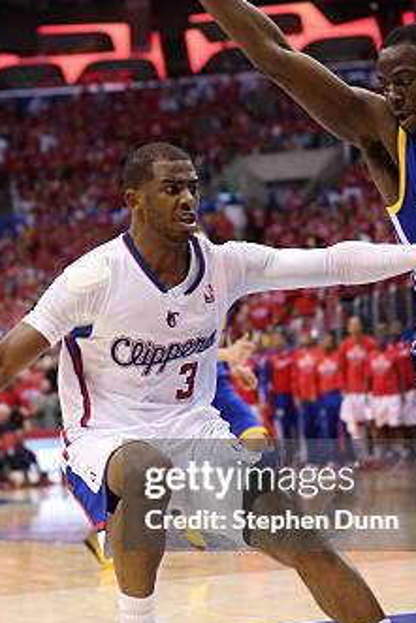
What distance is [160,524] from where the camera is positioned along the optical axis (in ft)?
16.4

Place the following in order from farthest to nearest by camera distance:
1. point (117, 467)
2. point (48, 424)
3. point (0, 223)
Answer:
point (0, 223)
point (48, 424)
point (117, 467)

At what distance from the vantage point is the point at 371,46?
35.9 meters

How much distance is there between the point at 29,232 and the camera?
3034 centimetres

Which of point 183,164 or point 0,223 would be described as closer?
point 183,164

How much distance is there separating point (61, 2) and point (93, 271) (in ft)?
123

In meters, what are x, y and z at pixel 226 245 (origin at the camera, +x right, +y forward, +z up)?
(0.07, 5.37, 0.23)

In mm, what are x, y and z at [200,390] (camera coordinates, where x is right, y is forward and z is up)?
(-27, 5400, -279)

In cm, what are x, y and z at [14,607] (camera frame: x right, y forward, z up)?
(-109, 859, -166)

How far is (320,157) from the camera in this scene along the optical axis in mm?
33134

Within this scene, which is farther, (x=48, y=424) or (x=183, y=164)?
(x=48, y=424)

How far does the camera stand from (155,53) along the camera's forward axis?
125ft

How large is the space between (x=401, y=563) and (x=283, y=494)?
200 inches

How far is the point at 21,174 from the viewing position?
34.3 meters

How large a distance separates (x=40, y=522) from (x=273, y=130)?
20981 mm

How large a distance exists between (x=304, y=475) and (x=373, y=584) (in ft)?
6.57

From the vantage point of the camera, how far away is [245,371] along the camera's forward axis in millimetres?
9338

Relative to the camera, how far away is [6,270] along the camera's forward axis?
2835cm

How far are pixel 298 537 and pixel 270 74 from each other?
64.4 inches

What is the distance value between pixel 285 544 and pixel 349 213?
23003mm

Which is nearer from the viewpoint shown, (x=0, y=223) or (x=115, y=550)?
(x=115, y=550)

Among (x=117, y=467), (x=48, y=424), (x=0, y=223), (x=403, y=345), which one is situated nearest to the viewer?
(x=117, y=467)

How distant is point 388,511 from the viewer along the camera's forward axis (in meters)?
12.2
